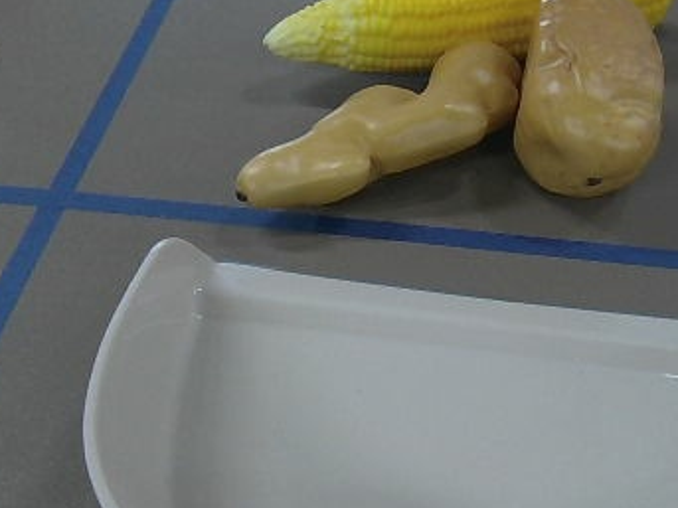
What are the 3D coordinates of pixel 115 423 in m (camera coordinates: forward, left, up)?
(0.266, 0.064, -0.049)

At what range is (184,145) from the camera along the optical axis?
0.390 metres

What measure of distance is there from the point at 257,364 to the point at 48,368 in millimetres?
68

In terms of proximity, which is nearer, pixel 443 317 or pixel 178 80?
pixel 443 317

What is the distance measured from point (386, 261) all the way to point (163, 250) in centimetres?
7.9

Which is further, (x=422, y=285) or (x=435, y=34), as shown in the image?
(x=435, y=34)

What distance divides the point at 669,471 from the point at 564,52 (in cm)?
16.0

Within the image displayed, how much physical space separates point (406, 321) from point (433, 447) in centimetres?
5.0

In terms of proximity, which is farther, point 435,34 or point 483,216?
point 435,34

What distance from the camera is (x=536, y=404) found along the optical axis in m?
0.287

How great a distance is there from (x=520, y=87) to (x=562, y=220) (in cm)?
5.5

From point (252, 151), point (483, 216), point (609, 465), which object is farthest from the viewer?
point (252, 151)

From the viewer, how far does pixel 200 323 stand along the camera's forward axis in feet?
1.038

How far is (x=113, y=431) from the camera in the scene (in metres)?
0.263

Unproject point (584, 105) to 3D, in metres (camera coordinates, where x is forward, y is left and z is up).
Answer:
(0.333, -0.088, 0.053)

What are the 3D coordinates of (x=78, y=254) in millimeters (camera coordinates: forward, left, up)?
(345, 94, -1)

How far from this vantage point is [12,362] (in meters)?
0.309

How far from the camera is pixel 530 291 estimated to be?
1.071ft

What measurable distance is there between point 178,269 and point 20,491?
9.1cm

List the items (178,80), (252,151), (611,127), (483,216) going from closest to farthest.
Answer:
(611,127) < (483,216) < (252,151) < (178,80)

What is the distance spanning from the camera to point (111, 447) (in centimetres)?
25.6

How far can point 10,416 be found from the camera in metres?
0.293

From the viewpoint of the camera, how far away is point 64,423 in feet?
0.954
